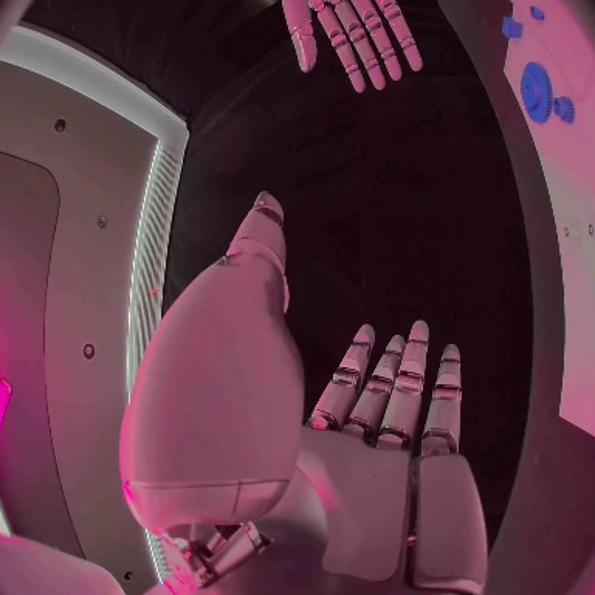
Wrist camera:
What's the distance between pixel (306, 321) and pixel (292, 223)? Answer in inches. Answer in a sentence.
My estimate is 9.9 inches.
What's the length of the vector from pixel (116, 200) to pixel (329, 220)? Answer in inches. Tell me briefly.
Best guess: 54.9 inches.
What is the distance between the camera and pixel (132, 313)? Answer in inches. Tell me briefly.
Looks like 44.5 inches.
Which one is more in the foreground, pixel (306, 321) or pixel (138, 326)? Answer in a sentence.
I'd say pixel (306, 321).
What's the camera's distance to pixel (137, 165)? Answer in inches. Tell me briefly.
44.1 inches, roughly.
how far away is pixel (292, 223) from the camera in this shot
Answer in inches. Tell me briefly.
25.9 inches or so.
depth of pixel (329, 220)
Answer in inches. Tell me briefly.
About 22.9 inches from the camera.
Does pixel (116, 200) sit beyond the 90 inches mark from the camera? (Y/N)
N
